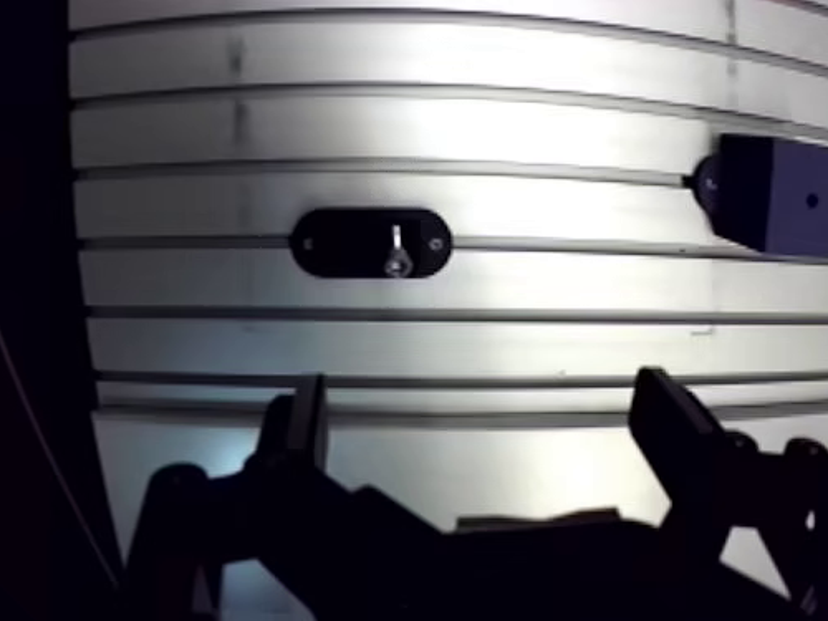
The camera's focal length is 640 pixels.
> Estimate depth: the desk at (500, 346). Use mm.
approximately 438 millimeters
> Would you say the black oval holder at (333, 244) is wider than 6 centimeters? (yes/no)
no
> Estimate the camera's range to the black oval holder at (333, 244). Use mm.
approximately 403 millimeters
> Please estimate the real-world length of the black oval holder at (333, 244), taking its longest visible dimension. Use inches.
approximately 4.2 inches
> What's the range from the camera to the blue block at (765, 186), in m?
approximately 0.337 meters
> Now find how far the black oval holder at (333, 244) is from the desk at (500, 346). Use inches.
approximately 5.4 inches
